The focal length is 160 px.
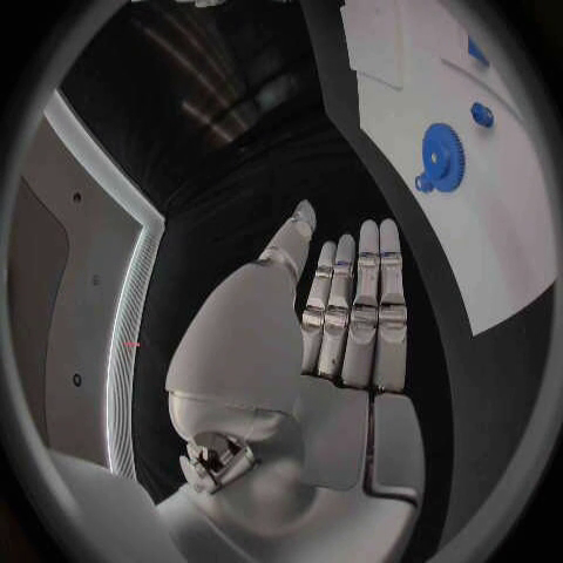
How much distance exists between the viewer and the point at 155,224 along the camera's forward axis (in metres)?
1.42

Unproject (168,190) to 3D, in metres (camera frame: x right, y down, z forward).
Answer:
(-1.229, -0.772, 1.310)

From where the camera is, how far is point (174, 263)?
1.24m

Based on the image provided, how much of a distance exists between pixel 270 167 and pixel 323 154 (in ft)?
1.33

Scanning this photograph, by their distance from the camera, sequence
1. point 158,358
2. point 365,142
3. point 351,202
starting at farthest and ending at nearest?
point 158,358, point 351,202, point 365,142

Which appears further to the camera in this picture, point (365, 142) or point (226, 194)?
point (226, 194)

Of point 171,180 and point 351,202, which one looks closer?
point 351,202

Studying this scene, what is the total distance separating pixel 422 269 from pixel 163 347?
1511 mm

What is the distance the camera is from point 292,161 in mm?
1030

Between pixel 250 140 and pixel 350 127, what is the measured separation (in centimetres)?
110.0

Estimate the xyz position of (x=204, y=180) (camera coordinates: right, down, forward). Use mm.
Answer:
(-792, -810, 1341)

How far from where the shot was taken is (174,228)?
1.44 metres

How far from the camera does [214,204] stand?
123.8 cm

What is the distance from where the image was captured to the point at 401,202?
22.9cm

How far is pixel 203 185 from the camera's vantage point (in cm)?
138.9

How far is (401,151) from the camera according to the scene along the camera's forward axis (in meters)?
0.18

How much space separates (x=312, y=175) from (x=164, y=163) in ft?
4.39
